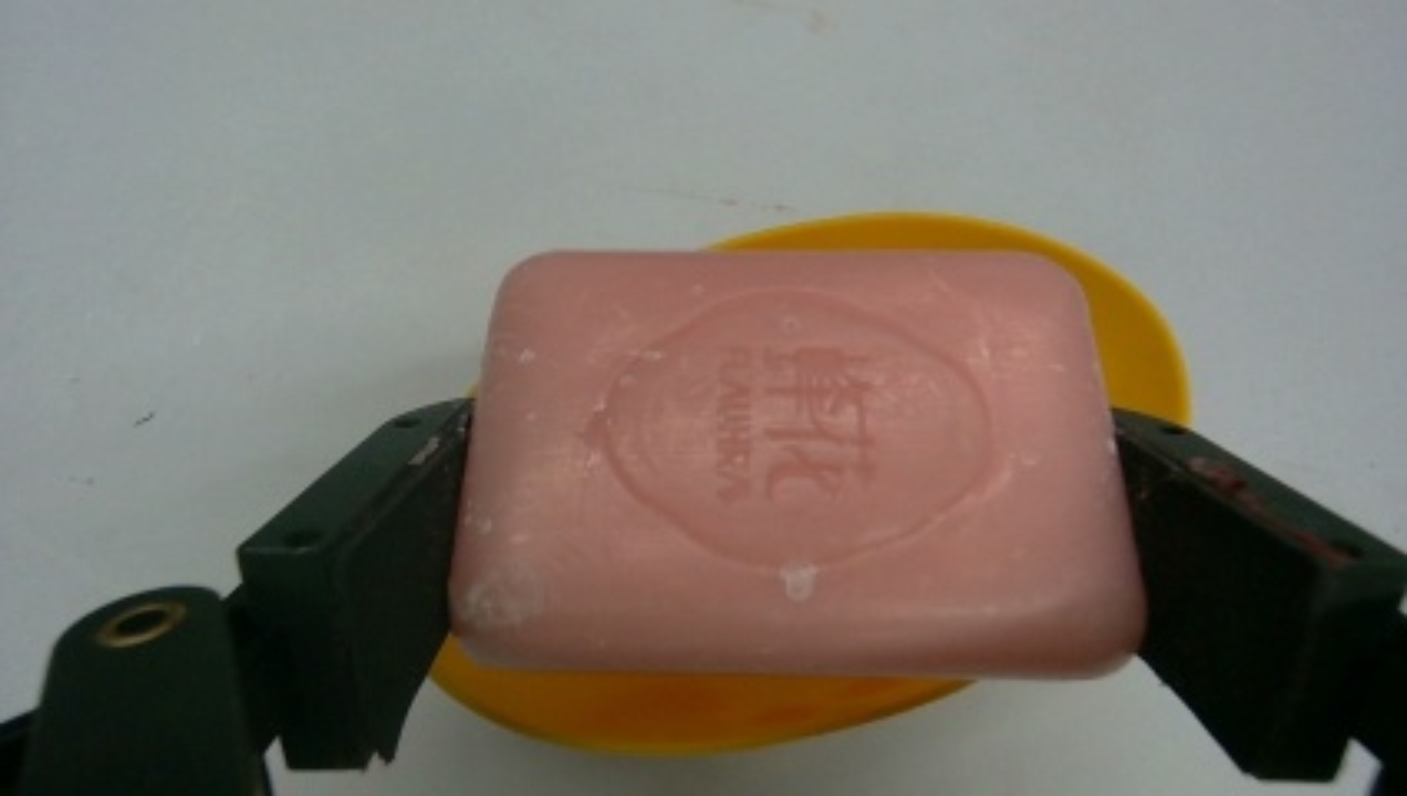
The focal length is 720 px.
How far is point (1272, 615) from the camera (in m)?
0.065
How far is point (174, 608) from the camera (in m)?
0.062
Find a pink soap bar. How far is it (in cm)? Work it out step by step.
Pixel: (794, 485)
Opposite edges: (469, 464), (1116, 464)
Size in pixels = 1116 - 469 = 647 px
True size ≈ 7.3 cm
Distance from the camera = focal length × true size / size in pixels = 720 × 7.3 / 647 = 8.1 cm
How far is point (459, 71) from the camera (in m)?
0.206
